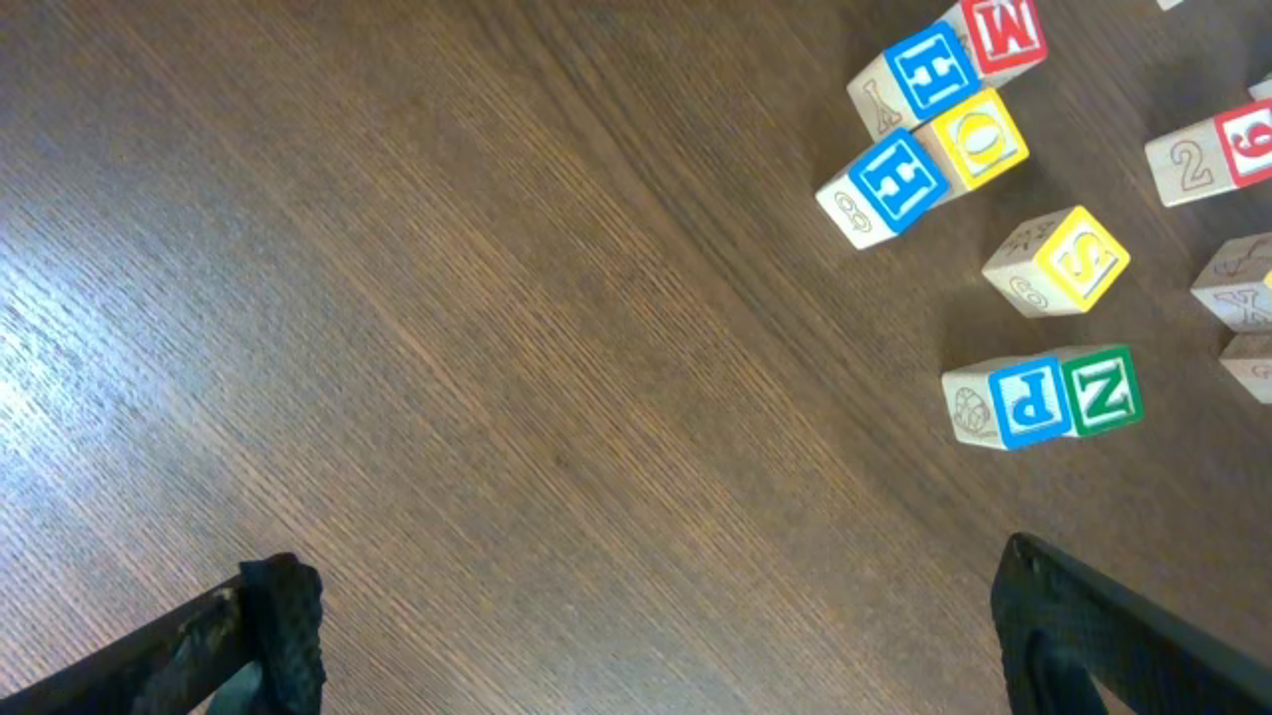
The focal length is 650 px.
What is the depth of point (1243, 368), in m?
0.28
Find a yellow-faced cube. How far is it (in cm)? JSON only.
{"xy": [1062, 259], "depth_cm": 24.4}
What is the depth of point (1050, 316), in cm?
27.6
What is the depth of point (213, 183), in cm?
23.7
